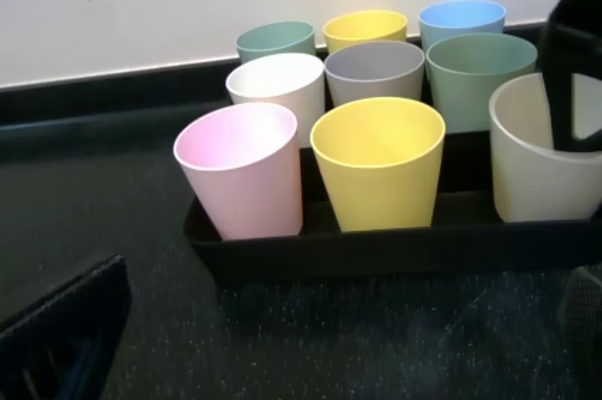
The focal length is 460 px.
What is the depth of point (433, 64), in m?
0.32
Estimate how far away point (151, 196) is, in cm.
39.0
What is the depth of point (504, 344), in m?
0.24
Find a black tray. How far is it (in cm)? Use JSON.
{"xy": [402, 254], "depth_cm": 26.9}
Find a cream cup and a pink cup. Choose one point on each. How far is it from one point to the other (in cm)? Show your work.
Cream cup: at (554, 164), depth ≈ 22.7 cm
Pink cup: at (241, 169), depth ≈ 24.9 cm
Difference in the image plane ≈ 16.0 cm
Depth difference = 24.9 - 22.7 = 2.2 cm
Total distance = √(difference in the image plane² + depth difference²) = √(16.0² + 2.2²) = 16.2 cm
